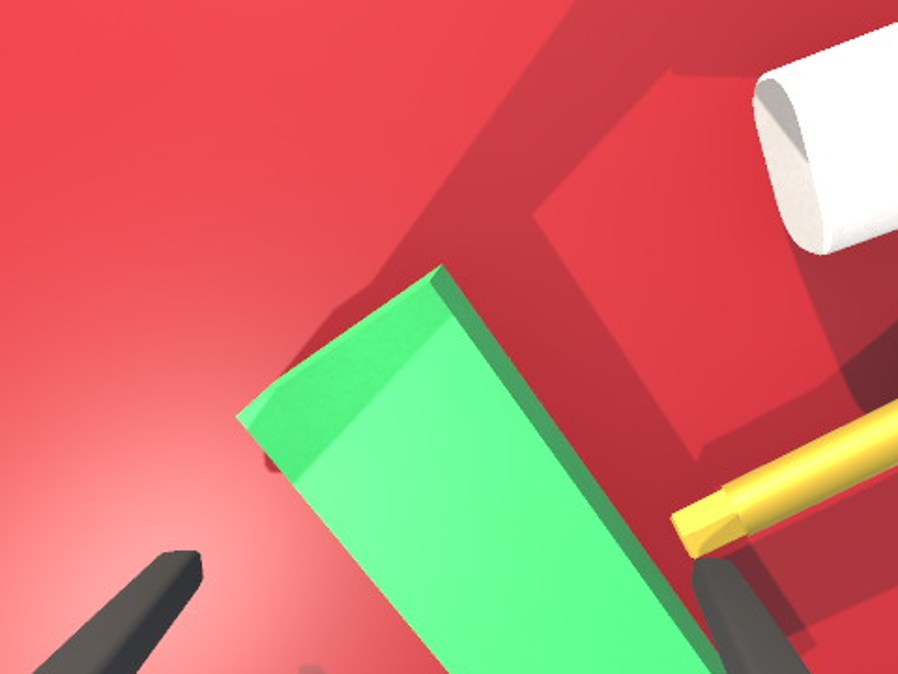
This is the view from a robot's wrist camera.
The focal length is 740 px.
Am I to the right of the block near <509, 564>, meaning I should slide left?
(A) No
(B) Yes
(A)
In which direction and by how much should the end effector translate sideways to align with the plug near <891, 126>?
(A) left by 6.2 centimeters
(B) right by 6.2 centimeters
(B)
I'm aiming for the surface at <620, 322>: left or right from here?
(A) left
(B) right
(B)
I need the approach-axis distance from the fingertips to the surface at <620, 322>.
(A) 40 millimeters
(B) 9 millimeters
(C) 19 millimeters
(C)
